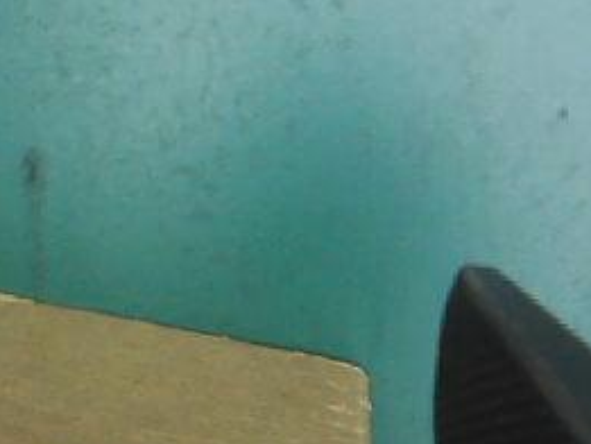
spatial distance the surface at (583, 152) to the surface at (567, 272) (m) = 0.029
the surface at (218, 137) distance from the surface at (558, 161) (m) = 0.082
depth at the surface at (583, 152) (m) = 0.278
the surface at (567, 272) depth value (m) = 0.281
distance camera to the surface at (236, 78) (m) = 0.281
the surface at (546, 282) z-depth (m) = 0.282
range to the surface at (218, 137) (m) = 0.282
